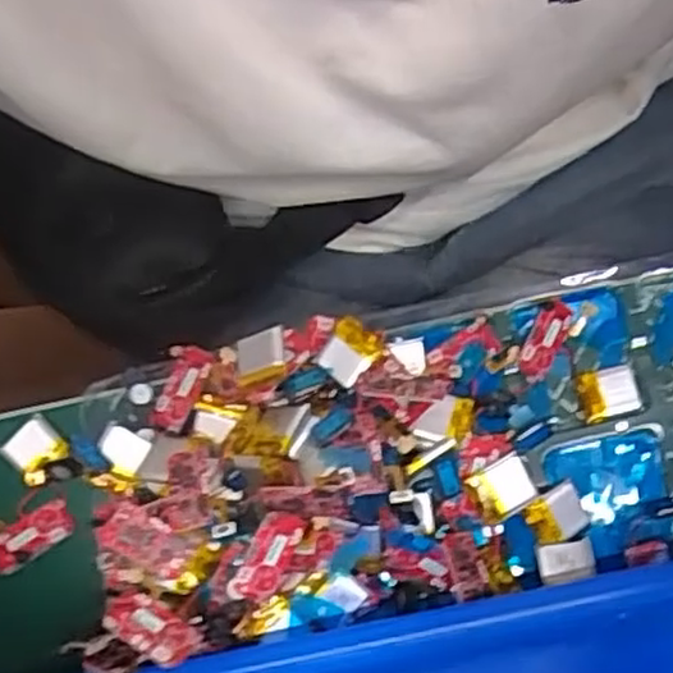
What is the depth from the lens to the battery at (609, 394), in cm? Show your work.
Edge pixels: (579, 401), (637, 386)
Actual size across the view ≈ 2.2 cm
Apparent size = √((637 − 579)² + (401 − 386)²) = 60 px
Focal length ≈ 880 px
Depth = focal length × actual size ÷ apparent size = 880 × 2.2 ÷ 60 = 32.3 cm
